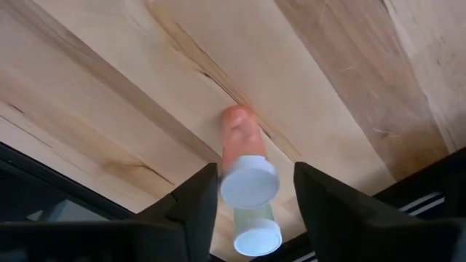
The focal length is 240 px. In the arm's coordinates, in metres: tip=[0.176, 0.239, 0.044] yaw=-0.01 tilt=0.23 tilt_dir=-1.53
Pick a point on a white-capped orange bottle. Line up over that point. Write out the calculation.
White-capped orange bottle: pixel (247, 167)
Going straight down, the gripper lands at: (260, 170)
Gap right in the picture ≈ -0.006 m
Gap up in the picture ≈ 0.009 m
Picture right, in the arm's axes = (cos(yaw), sin(yaw)) = (cos(-0.01), sin(-0.01)) = (1.000, -0.010)
Picture up, in the arm's axes = (-sin(yaw), cos(yaw)) = (0.010, 1.000)
Move = gap right × picture right + gap up × picture up = -0.006 × (1.000, -0.010) + 0.009 × (0.010, 1.000) = (-0.006, 0.009) m
Goal = tip + move = (0.176, 0.239) + (-0.006, 0.009) = (0.170, 0.248) m
Distance to move = √((-0.006)² + 0.009²) = 0.011 m
Lined up already (within 0.02 m)? 0.011 < 0.02, so yes
